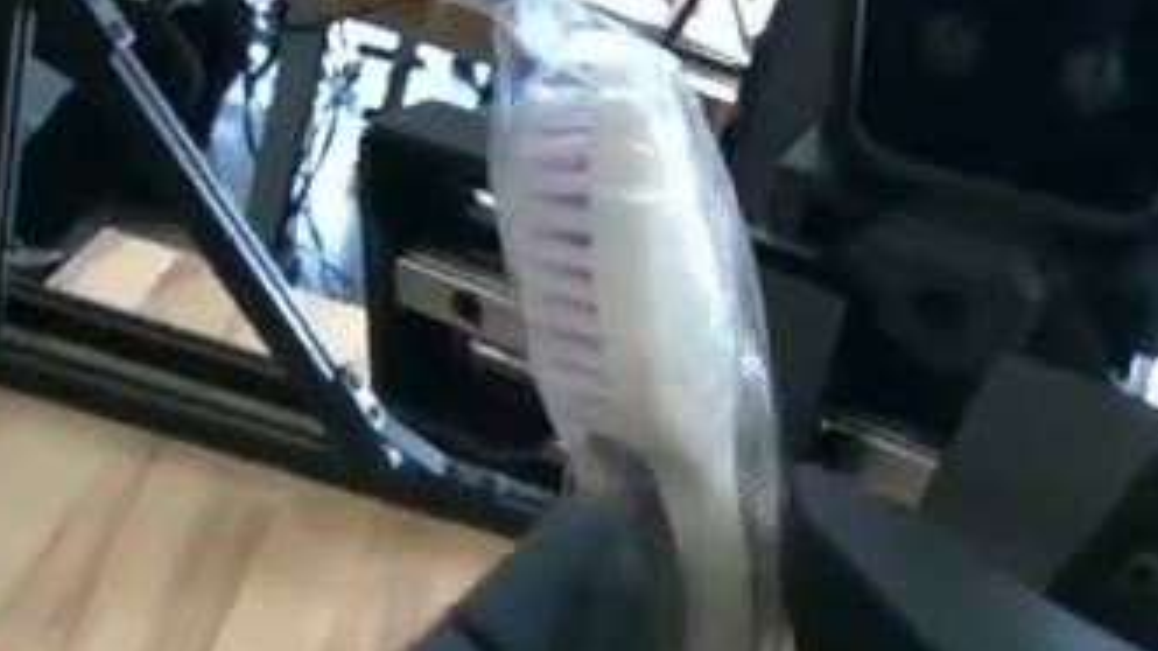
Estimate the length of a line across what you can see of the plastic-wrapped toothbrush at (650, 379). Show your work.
Actual size ≈ 2.0 cm
Endpoints: (546, 404), (767, 352)
Apparent size = √((767 − 546)² + (404 − 352)²) = 227 px
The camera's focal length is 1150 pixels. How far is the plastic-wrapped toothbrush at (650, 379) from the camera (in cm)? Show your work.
Distance from the camera = focal length × actual size ÷ apparent size = 1150 × 2.0 ÷ 227 = 10.1 cm
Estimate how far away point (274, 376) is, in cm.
63.5
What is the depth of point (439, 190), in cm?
18.1
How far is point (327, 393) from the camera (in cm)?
58.3
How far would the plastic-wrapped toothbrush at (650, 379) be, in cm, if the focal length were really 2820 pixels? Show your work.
Distance from the camera = focal length × actual size ÷ apparent size = 2820 × 2.0 ÷ 227 = 24.8 cm
